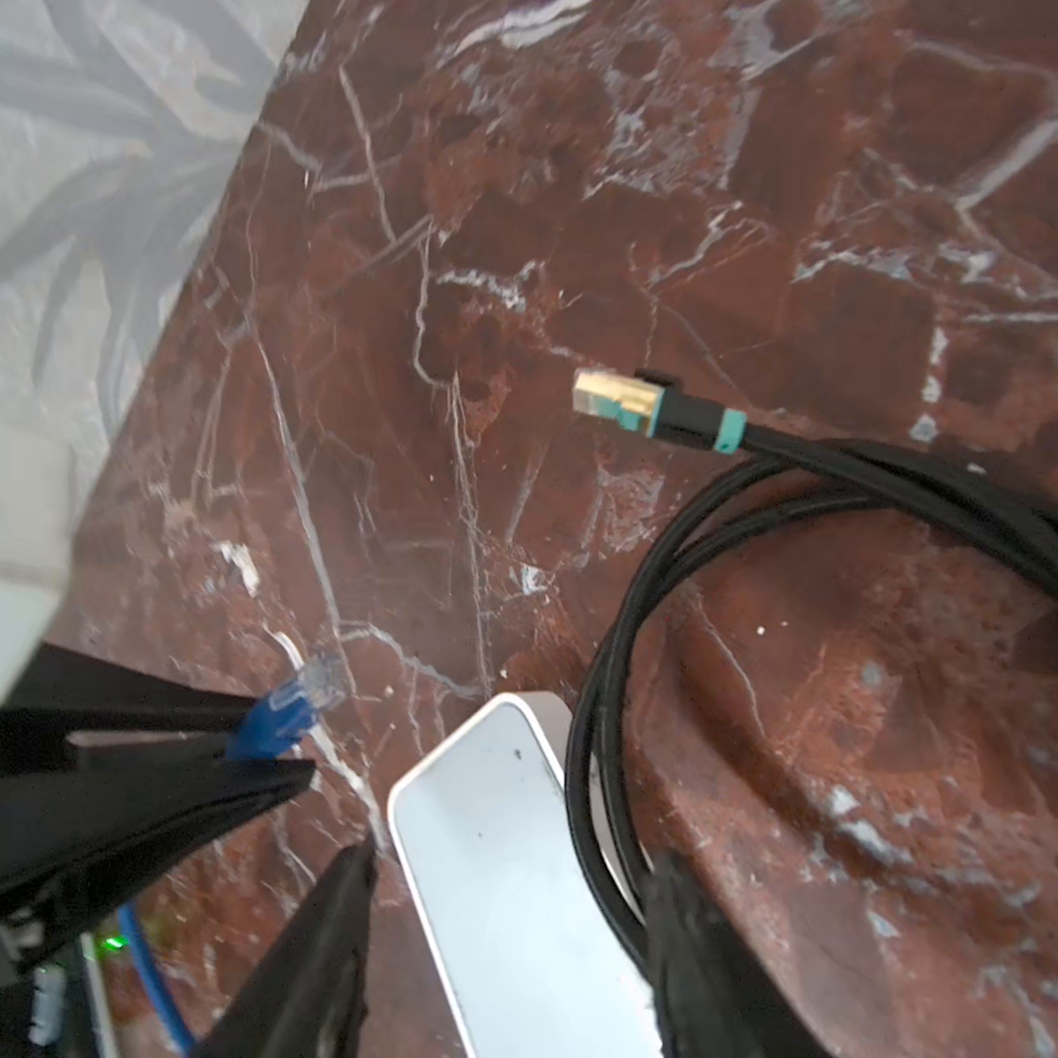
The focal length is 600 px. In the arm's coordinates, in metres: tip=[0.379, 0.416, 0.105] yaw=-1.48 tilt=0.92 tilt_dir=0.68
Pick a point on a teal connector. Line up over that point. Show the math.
Teal connector: pixel (646, 407)
Going straight down, the gripper lands at: (690, 797)
Gap right in the image ≈ 0.011 m, after correcting for the viewing angle (in raw pixels, the point is left of the landing spot)
Gap up in the image ≈ 0.091 m
Image right, in the arm's axes = (cos(yaw), sin(yaw)) = (cos(-1.48), sin(-1.48)) = (0.091, -0.996)
Image up, in the arm's axes = (-sin(yaw), cos(yaw)) = (0.996, 0.091)
Move = gap right × image right + gap up × image up = 0.011 × (0.091, -0.996) + 0.091 × (0.996, 0.091) = (0.092, -0.003) m
Goal = tip + move = (0.379, 0.416) + (0.092, -0.003) = (0.471, 0.413) m
Length of the move = √(0.092² + (-0.003)²) = 0.092 m
Already lined up (within 0.02 m)? 0.092 ≥ 0.02, so no
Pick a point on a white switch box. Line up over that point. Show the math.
White switch box: pixel (501, 879)
Going straight down, the gripper lands at: (690, 797)
Gap right in the image ≈ -0.050 m
Gap up in the image ≈ -0.023 m
Image right, in the arm's axes = (cos(yaw), sin(yaw)) = (cos(-1.48), sin(-1.48)) = (0.091, -0.996)
Image up, in the arm's axes = (-sin(yaw), cos(yaw)) = (0.996, 0.091)
Move = gap right × image right + gap up × image up = -0.050 × (0.091, -0.996) + (-0.023) × (0.996, 0.091) = (-0.027, 0.048) m
Goal = tip + move = (0.379, 0.416) + (-0.027, 0.048) = (0.352, 0.464) m
Length of the move = √((-0.027)² + 0.048²) = 0.055 m
Already lined up (within 0.02 m)? 0.055 ≥ 0.02, so no
